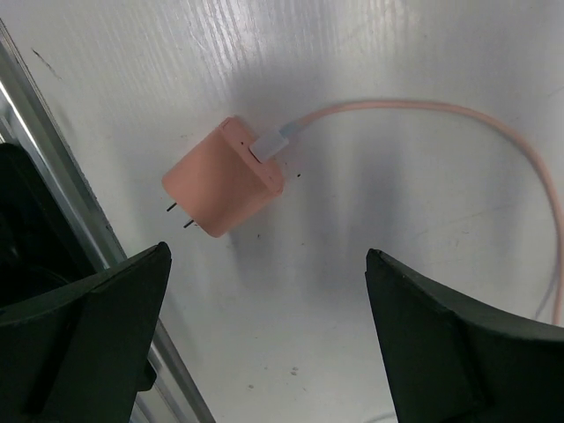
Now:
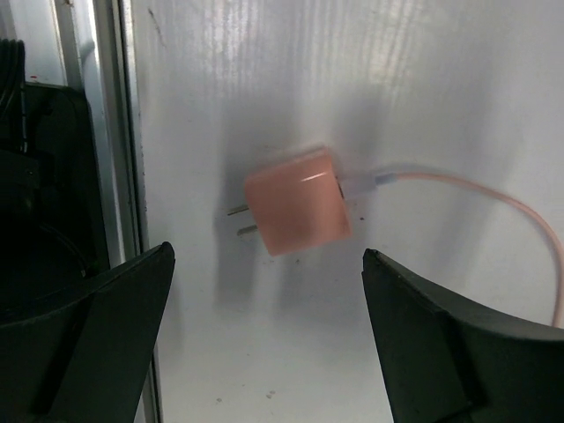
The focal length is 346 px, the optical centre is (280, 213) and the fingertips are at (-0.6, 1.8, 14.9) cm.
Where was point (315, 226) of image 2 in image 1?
[236, 198]
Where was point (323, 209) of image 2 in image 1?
[237, 179]
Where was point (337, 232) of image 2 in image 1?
[262, 195]
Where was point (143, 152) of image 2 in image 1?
[86, 178]
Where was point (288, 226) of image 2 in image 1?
[213, 206]
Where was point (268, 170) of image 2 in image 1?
[177, 161]
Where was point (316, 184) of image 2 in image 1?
[219, 157]
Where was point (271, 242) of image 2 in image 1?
[207, 226]
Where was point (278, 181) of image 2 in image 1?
[188, 167]
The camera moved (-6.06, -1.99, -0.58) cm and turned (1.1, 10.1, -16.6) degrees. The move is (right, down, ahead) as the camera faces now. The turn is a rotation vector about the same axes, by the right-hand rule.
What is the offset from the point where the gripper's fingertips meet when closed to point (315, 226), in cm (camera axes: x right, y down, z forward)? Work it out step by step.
Same point in image 1: (236, 198)
Lens distortion: small
Corrected for the turn = (236, 198) rotated by (-1.1, -10.1, 16.6) degrees = (178, 183)
Disparity in x = 178 - 315 = -137 px
Pixels from centre = 178 - 280 = -102 px
Depth = (focal length * move right - pixels from centre * move ahead) / disparity = (346 * (-6.06) - (-102) * (-0.58)) / (-137) = (-2096.76 - 59.16) / (-137) = -2155.92 / (-137) = 15.7 cm
Right of the camera = (x - centre x) * depth / focal length = (315 - 280) * 15.7 / 346 = 1.6 cm
Down from the camera = (y - centre y) * depth / focal length = (226 - 213) * 15.7 / 346 = 0.6 cm
Offset = (right, down, depth) - fingertips = (1.6, 0.6, 15.7) - (-0.6, 1.8, 14.9) = (2.2, -1.2, 0.8) cm
Between the fingers? maybe
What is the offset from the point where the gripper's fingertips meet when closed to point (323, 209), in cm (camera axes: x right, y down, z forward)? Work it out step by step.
Same point in image 1: (237, 179)
Lens distortion: small
Corrected for the turn = (237, 179) rotated by (-1.1, -10.1, 16.6) degrees = (185, 164)
Disparity in x = 185 - 323 = -138 px
Pixels from centre = 185 - 280 = -95 px
Depth = (focal length * move right - pixels from centre * move ahead) / disparity = (346 * (-6.06) - (-95) * (-0.58)) / (-138) = (-2096.76 - 55.1) / (-138) = -2151.86 / (-138) = 15.6 cm
Right of the camera = (x - centre x) * depth / focal length = (323 - 280) * 15.6 / 346 = 1.9 cm
Down from the camera = (y - centre y) * depth / focal length = (209 - 213) * 15.6 / 346 = -0.2 cm
Offset = (right, down, depth) - fingertips = (1.9, -0.2, 15.6) - (-0.6, 1.8, 14.9) = (2.5, -2.0, 0.7) cm
Between the fingers? no
